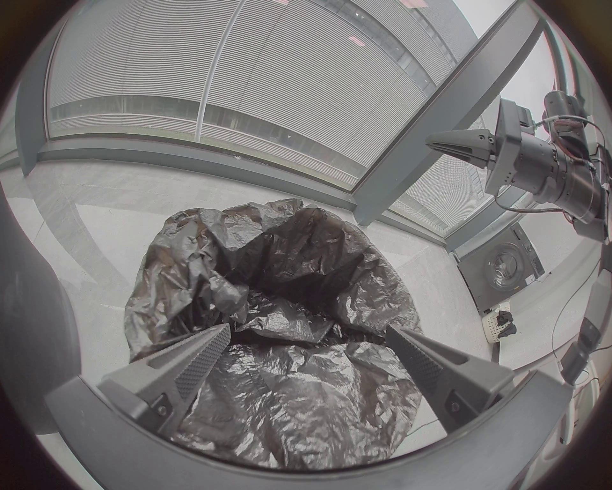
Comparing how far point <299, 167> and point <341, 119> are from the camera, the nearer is point <341, 119>.
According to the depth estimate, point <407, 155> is 50 cm from the camera.
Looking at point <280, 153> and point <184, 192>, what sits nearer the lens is point <184, 192>.
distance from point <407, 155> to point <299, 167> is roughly 41 cm
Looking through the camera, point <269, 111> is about 41 cm away.
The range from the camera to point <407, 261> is 78 cm.
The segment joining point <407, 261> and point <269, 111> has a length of 89 cm.
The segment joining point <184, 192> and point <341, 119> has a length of 54 cm.
